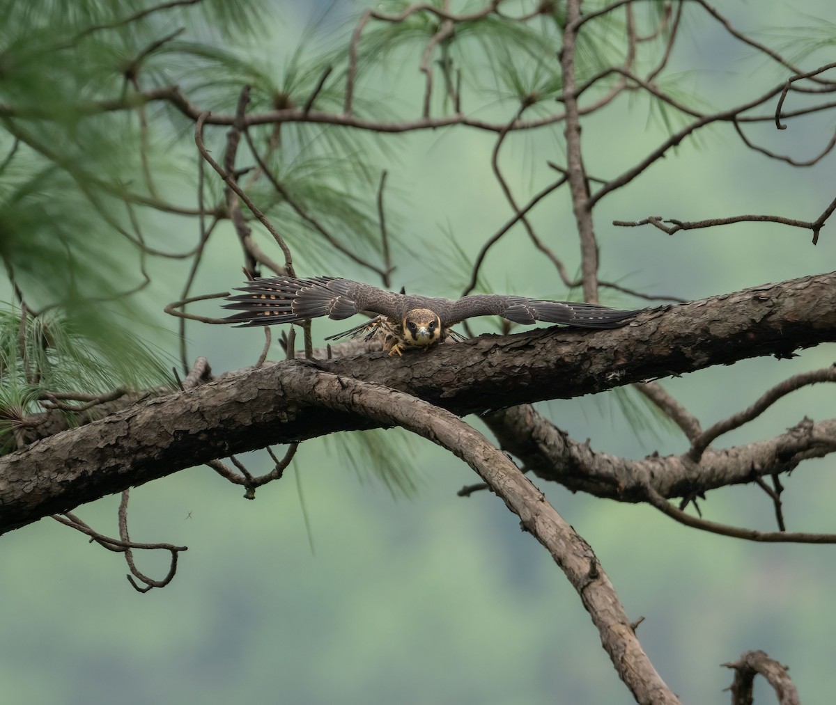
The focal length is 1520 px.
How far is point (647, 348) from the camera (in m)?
2.67
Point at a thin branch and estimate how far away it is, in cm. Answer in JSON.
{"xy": [248, 204], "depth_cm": 278.9}
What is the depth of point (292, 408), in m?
2.81
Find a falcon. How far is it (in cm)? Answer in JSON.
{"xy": [401, 310], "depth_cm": 304.1}
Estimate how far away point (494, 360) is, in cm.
275.9
